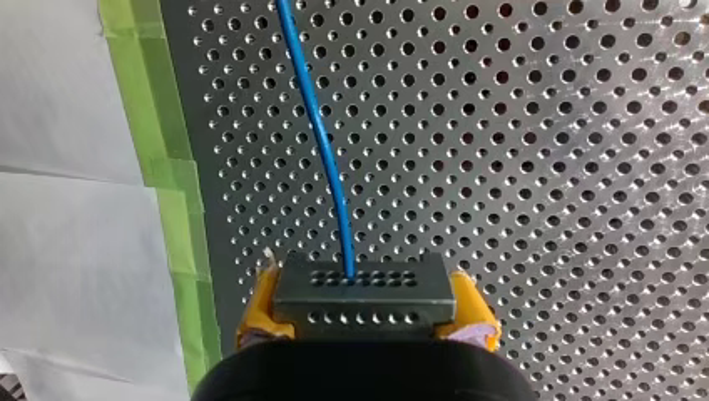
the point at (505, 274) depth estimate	38.5 cm
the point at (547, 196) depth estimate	35.2 cm
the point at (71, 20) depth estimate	37.9 cm
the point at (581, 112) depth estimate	32.5 cm
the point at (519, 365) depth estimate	41.6 cm
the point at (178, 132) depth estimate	39.7 cm
